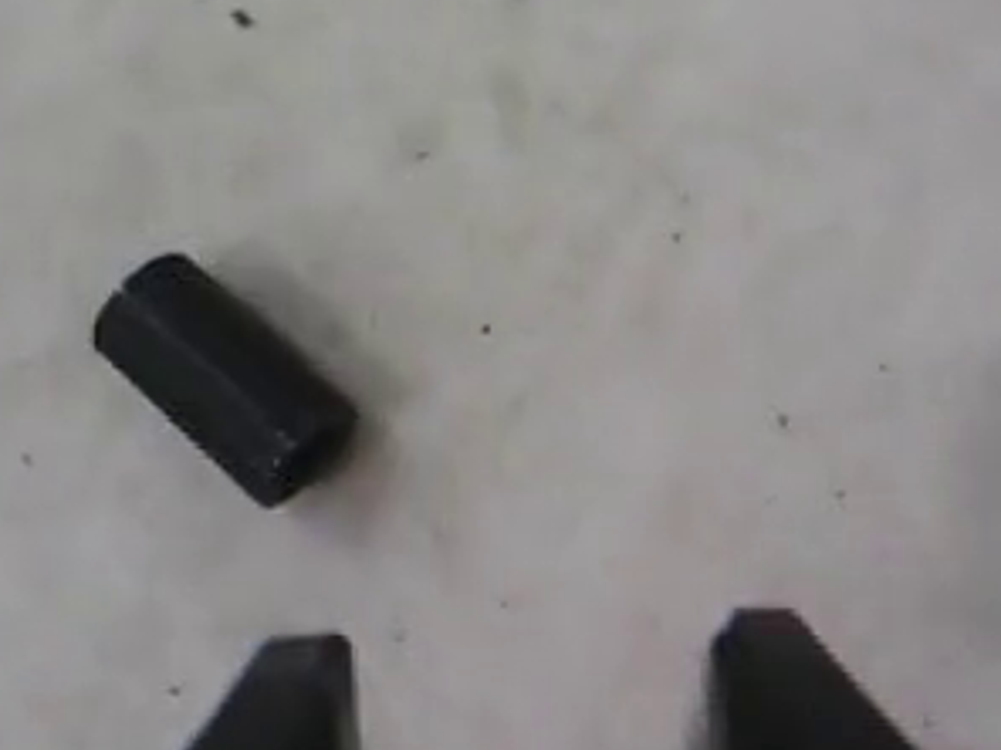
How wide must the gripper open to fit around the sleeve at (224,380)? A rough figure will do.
Approximately 2 cm
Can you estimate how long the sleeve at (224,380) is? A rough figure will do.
Approximately 4 cm
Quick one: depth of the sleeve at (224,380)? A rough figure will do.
Approximately 23 cm
